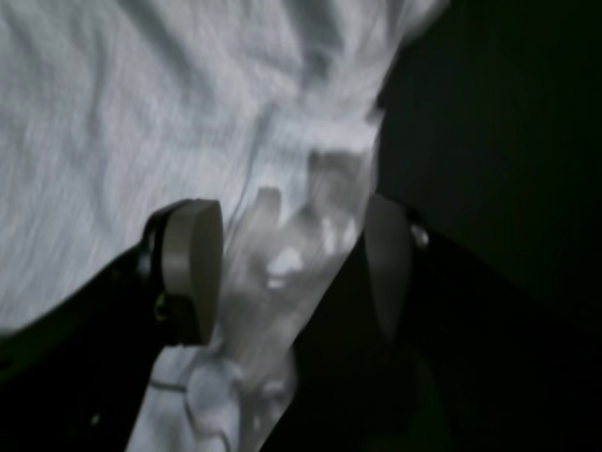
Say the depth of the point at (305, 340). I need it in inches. The point at (305, 340) appears at a camera distance of 8.9 inches.
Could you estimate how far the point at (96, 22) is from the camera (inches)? Seen from the camera, the point at (96, 22) lies at a depth of 8.5 inches.
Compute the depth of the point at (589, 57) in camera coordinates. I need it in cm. The point at (589, 57) sits 28.0 centimeters from the camera.
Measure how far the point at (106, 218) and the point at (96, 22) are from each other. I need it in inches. Measured point to point, the point at (106, 218) and the point at (96, 22) are 5.0 inches apart.
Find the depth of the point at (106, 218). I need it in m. Relative to the camera, the point at (106, 218) sits at a depth of 0.210 meters.
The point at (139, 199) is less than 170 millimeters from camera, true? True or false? False
